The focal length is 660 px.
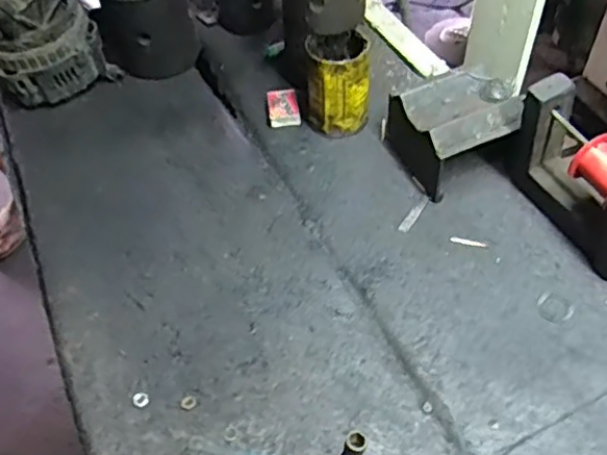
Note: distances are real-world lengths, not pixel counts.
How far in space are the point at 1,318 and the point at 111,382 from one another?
47.43 inches

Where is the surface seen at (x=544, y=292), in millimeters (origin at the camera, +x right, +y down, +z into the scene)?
(246, 66, 662)

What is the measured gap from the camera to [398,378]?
2.012ft

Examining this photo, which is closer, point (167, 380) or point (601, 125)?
point (167, 380)

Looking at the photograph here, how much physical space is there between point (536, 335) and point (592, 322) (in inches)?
2.36

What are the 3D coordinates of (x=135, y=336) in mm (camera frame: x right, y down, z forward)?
(-167, 109, 661)

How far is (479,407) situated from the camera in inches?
22.98

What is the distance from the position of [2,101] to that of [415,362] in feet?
2.225

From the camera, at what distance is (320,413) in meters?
0.592

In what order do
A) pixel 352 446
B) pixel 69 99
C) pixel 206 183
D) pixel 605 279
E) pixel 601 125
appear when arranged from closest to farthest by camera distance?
pixel 352 446
pixel 605 279
pixel 206 183
pixel 69 99
pixel 601 125

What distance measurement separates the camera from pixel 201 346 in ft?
2.128

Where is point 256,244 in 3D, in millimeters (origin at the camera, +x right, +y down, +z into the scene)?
(-51, 18, 720)

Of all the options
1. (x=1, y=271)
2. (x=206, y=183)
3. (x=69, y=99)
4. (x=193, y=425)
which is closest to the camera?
(x=193, y=425)

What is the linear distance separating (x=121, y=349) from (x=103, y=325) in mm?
36

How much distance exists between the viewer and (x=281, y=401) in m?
0.601

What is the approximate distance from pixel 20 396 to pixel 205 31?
1044 millimetres

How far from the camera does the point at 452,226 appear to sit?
71.9 centimetres

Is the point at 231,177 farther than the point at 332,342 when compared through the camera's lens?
Yes

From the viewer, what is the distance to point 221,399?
60.6 centimetres

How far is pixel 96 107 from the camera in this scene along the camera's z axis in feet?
2.925

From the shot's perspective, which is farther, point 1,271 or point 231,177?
point 1,271

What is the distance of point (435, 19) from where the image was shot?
8.343ft

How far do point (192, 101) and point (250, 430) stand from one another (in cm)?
47.5
